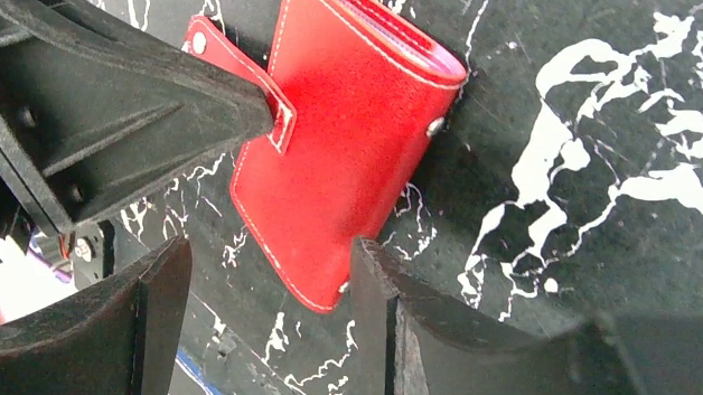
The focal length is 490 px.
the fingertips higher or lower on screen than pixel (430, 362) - Higher
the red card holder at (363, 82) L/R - Right
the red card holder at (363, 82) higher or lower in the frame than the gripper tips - Higher
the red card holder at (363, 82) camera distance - 14.7 cm
